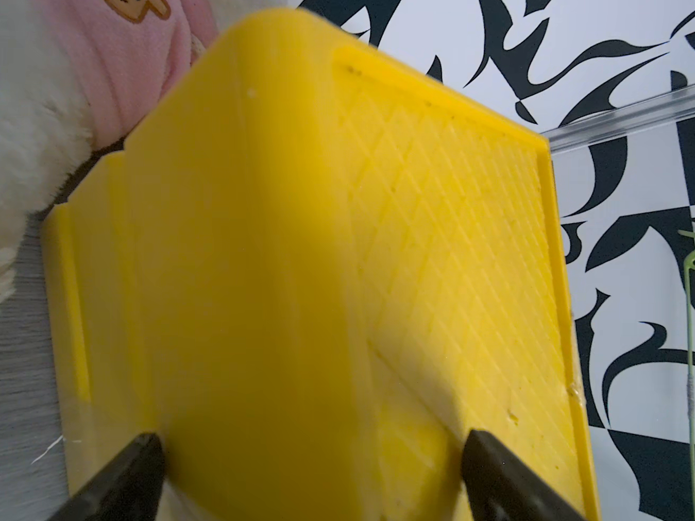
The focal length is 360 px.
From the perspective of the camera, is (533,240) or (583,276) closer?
(533,240)

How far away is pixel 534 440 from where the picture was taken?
144 millimetres

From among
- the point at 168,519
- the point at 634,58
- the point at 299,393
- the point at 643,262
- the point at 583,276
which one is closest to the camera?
the point at 299,393

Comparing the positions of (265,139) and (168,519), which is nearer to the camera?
(265,139)

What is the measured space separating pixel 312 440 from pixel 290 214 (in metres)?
0.039

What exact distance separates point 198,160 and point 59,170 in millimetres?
140

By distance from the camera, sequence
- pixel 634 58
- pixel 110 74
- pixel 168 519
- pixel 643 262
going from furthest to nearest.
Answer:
1. pixel 643 262
2. pixel 634 58
3. pixel 110 74
4. pixel 168 519

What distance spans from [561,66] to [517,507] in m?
0.609

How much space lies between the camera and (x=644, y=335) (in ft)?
2.096

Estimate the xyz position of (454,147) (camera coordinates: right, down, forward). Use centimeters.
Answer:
(3.2, -3.2, 11.3)

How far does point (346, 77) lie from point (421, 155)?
3.1cm

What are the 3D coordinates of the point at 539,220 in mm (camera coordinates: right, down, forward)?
(86, -17, 175)

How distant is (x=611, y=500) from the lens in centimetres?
65.2

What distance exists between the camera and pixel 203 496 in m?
0.084

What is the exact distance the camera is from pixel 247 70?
0.066m

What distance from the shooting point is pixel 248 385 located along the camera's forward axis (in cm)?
7.2

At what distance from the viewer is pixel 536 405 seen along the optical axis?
5.90 inches

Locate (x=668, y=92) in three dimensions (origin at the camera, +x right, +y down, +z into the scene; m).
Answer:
(0.499, -0.249, 0.618)

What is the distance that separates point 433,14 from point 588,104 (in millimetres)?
371

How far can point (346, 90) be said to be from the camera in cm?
7.6

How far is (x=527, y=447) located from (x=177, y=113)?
0.501 feet

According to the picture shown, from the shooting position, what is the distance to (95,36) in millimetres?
155
